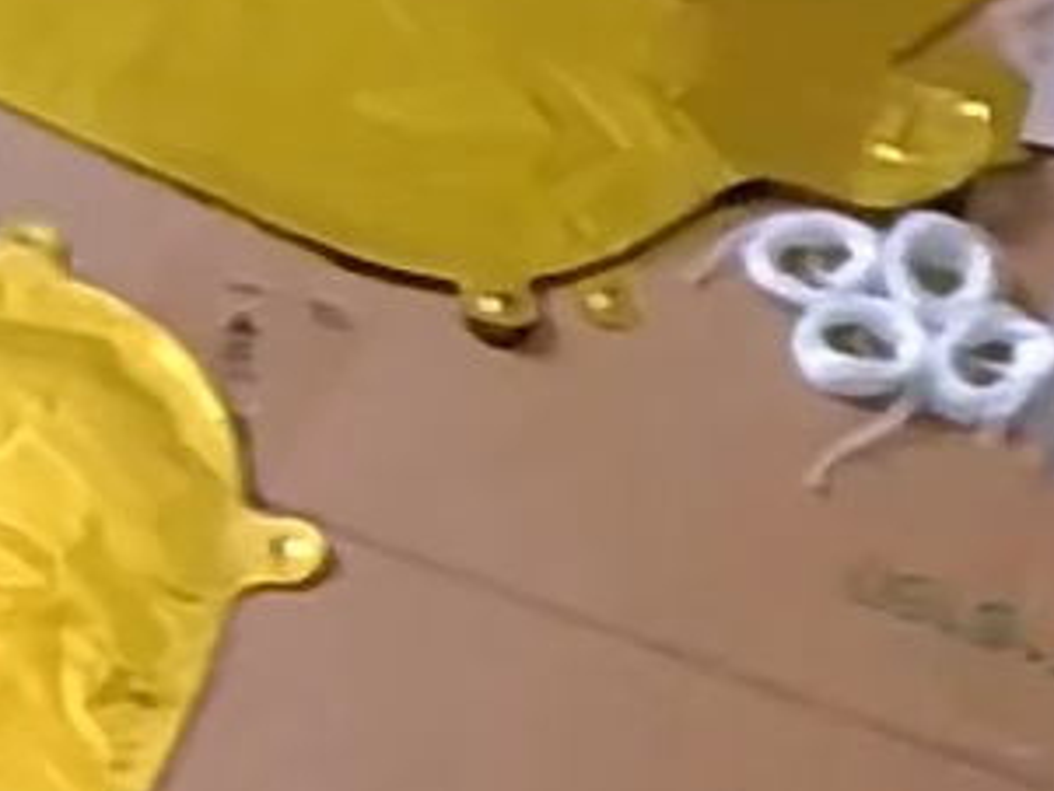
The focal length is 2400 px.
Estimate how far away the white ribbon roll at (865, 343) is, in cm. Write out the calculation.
Edges: (789, 350), (926, 350)
Real size ≈ 3.0 cm
Size in pixels = 926 - 789 = 137 px
Depth = focal length · real size / size in pixels = 2400 · 3.0 / 137 = 52.6 cm
